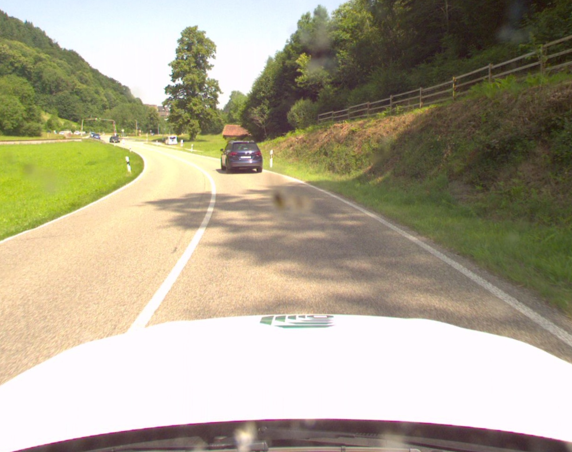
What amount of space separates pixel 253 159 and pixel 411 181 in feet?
31.1

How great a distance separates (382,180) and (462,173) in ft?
14.3

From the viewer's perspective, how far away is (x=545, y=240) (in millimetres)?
6065

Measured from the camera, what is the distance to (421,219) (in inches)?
320

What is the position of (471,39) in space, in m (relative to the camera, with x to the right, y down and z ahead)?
(12.29, -12.09, 28.23)

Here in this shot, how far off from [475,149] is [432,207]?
3.13m

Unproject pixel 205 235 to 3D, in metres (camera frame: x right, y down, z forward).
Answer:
(-1.34, 0.13, 7.73)

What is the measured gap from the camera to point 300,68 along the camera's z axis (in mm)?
45213

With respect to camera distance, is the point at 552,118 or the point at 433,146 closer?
the point at 552,118

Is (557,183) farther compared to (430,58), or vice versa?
(430,58)

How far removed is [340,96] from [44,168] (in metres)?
26.3

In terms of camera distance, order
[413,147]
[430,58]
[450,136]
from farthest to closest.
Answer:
[430,58], [413,147], [450,136]

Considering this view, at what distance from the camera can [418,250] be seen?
645 cm

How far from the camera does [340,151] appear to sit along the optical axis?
24.0 m

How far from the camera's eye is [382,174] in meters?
16.9

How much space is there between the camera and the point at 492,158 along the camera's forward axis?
10632 mm

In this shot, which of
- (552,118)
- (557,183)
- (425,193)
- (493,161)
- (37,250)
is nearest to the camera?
(37,250)

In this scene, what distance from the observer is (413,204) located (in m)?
10.2

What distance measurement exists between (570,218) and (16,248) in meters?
8.56

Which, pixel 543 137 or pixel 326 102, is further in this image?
pixel 326 102

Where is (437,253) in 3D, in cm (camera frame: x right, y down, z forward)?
(202, 33, 615)

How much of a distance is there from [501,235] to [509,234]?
0.11 m

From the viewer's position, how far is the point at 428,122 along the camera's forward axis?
16.4 m
